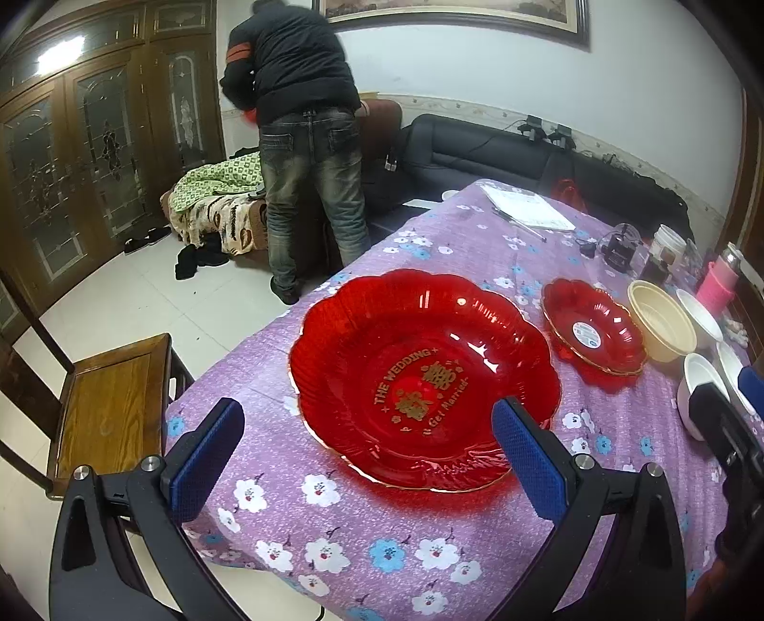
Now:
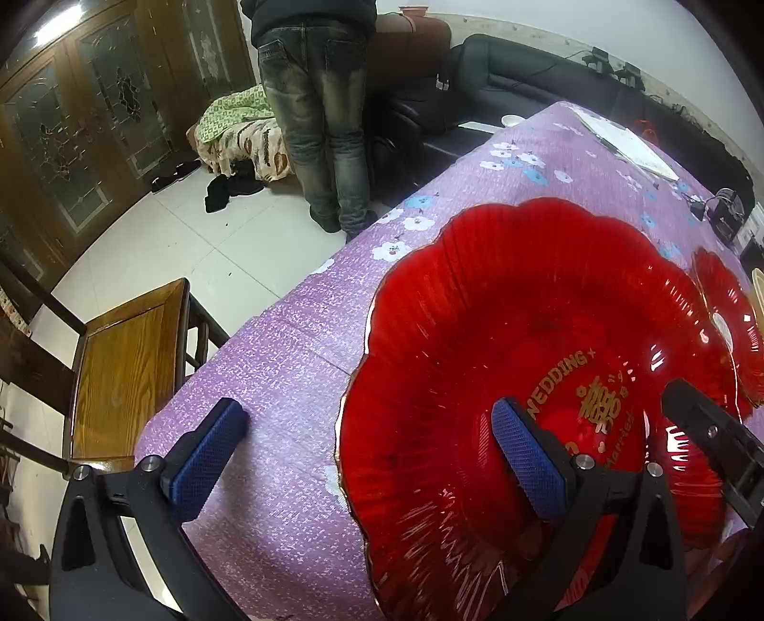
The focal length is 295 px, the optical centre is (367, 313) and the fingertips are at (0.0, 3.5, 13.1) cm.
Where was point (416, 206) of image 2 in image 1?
[337, 280]
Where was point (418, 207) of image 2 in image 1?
[338, 280]
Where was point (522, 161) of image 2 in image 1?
[414, 243]
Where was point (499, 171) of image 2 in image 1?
[394, 254]
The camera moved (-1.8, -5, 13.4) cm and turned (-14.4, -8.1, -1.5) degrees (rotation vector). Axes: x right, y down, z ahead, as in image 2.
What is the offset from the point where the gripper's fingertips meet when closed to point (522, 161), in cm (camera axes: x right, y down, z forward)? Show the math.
Match in image 1: (414, 243)
Lens distortion: too large to triangulate
Depth ≈ 21.5 cm
Right of the camera ≈ 14.1 cm
Down from the camera ≈ -13.8 cm
Offset = (right, down, depth) - fingertips = (14.1, -13.8, 21.5) - (0.0, 3.5, 13.1) = (14.1, -17.3, 8.4) cm
If I closed now, would that point be between the fingertips? no
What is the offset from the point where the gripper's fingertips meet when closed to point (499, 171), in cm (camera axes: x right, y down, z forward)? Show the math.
Match in image 1: (394, 254)
Lens distortion: too large to triangulate
Depth ≈ 20.4 cm
Right of the camera ≈ 10.8 cm
Down from the camera ≈ -11.6 cm
Offset = (right, down, depth) - fingertips = (10.8, -11.6, 20.4) - (0.0, 3.5, 13.1) = (10.8, -15.1, 7.3) cm
If I closed now, would that point be between the fingertips? no
